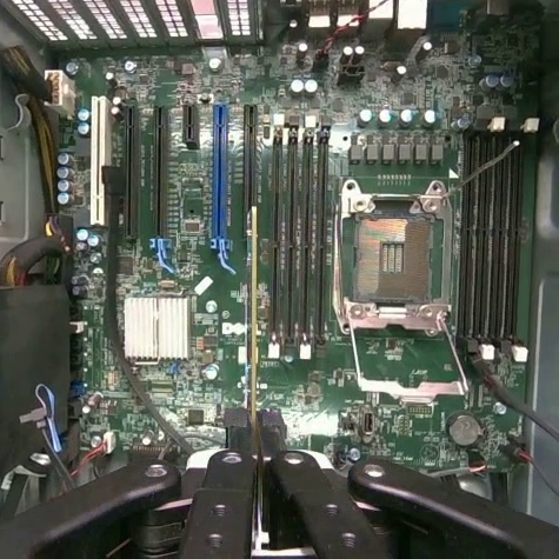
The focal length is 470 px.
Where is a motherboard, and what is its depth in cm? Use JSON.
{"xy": [328, 203], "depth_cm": 31.0}
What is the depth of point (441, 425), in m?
0.312
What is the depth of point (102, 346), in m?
0.329
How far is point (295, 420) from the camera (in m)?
0.320
